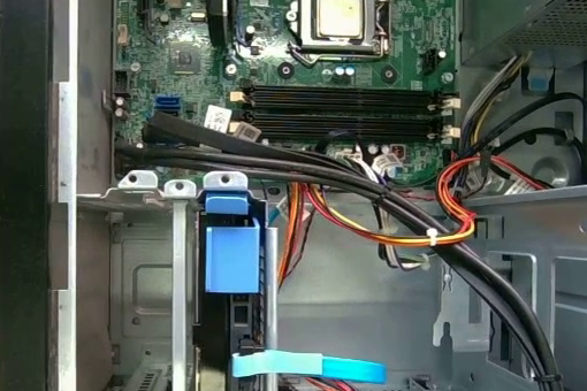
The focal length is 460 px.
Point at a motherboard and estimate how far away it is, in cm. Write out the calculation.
Position in the image: (302, 51)
Edge pixels: (114, 69), (455, 69)
Apparent span = 455 - 114 = 341 px
Real span: about 24.3 cm
Distance from the camera = focal length * real span / apparent span = 460 * 24.3 / 341 = 32.8 cm
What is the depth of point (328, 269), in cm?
34.1
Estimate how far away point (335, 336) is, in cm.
34.1
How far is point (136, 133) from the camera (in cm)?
31.6
